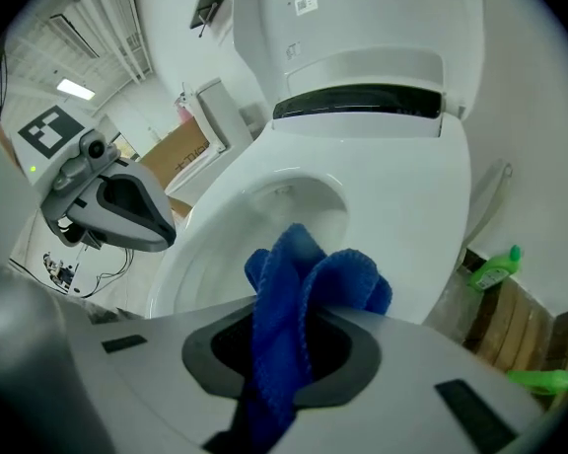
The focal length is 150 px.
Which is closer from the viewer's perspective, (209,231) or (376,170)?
(376,170)

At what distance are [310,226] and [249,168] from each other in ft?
0.707

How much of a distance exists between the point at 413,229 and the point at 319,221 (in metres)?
0.284

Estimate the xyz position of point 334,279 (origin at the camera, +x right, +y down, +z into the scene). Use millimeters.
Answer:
(34, 36, 94)

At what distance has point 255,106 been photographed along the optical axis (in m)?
0.707

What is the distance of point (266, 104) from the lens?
63.9 cm

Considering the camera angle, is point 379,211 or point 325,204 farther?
point 325,204

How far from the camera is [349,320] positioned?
0.214 feet

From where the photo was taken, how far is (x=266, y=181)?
0.277 meters

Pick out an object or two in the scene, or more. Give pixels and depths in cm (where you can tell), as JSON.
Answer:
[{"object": "cloth", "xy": [289, 308], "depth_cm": 8.3}, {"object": "ceiling light", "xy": [74, 89]}]

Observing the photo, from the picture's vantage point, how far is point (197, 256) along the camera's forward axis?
25.5 centimetres

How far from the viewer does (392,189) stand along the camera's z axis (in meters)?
0.127

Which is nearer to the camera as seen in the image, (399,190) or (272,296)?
(272,296)

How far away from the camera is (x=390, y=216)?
11.7 cm

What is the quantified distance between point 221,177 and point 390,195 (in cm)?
31.1

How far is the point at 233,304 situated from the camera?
8.8 cm

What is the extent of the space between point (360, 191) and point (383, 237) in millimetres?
64

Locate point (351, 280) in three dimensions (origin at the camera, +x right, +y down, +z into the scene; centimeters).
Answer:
(4.6, 3.7, 9.4)
